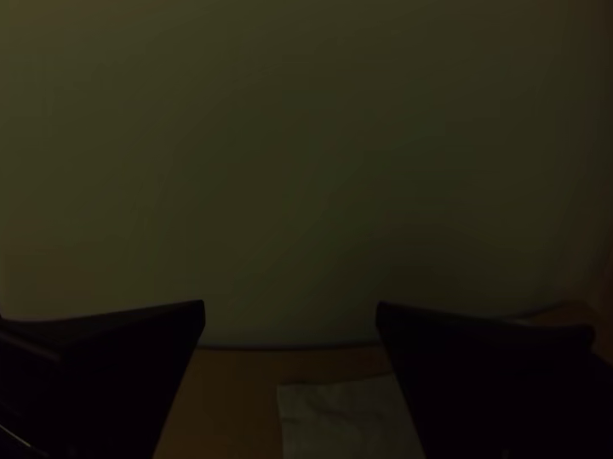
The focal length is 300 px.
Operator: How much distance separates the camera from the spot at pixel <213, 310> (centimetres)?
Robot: 41.3 cm
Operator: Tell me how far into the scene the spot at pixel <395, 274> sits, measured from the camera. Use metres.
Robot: 0.431 m
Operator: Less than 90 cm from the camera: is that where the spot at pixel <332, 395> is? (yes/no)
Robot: yes
